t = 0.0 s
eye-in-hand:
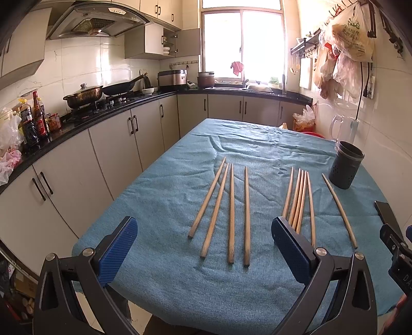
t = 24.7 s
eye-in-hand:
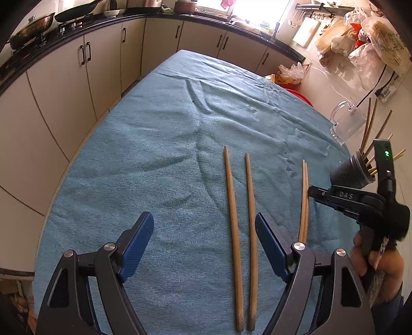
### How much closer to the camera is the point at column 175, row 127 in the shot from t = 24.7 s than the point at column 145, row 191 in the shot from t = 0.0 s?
0.07 m

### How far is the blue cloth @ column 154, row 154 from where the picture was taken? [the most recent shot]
0.19 m

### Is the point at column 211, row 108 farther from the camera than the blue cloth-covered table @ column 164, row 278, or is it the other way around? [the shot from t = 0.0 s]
the point at column 211, row 108

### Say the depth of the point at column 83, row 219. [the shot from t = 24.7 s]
0.12 m

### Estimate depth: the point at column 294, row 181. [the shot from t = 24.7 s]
0.24 m

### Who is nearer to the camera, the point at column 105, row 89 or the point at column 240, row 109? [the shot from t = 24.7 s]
the point at column 240, row 109

